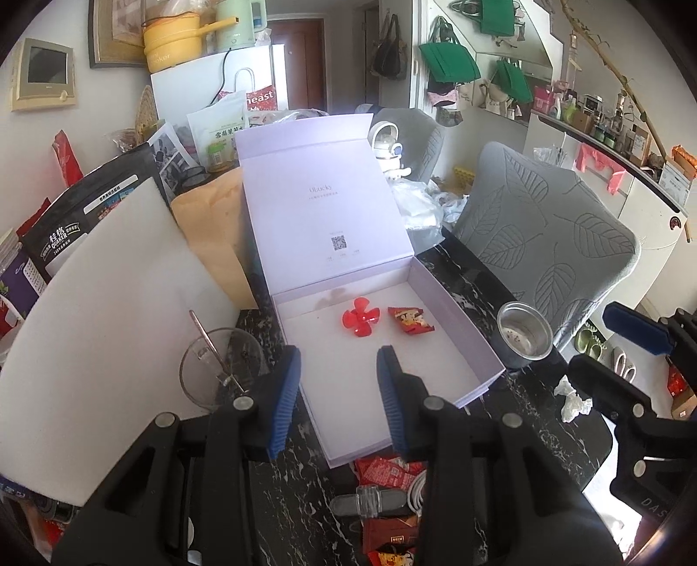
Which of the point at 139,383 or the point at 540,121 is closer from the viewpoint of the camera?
the point at 139,383

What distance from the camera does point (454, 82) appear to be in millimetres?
1405

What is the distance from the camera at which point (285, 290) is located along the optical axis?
0.353 meters

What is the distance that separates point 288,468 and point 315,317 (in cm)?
21.7

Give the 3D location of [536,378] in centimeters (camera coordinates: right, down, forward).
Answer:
(29.1, 14.6, 29.6)

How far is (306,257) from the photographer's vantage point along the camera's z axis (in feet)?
1.198

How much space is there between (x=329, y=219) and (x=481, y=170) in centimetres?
42.2

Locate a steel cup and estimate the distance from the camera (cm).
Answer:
[525, 335], 33.9 cm

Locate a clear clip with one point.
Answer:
[370, 500]

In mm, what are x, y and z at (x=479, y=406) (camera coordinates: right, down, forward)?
(180, 163, 281)

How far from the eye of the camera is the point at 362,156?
41.6cm

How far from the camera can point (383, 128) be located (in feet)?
1.726

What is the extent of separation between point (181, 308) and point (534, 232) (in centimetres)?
64.9

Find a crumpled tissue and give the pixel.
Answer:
(573, 400)

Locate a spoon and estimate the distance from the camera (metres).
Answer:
[210, 344], 0.243 metres

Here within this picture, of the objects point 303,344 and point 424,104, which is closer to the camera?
point 303,344

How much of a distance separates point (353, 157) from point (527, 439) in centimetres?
43.8

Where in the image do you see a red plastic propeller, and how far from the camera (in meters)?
(359,323), 0.358 meters

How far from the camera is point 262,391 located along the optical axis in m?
0.085

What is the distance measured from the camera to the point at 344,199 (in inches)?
15.44

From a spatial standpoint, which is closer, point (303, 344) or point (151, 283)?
point (151, 283)

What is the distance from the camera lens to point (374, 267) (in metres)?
0.387

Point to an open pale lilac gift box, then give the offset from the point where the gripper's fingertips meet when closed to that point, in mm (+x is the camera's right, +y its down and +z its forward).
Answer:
(475, 344), offset (175, 48, 176)
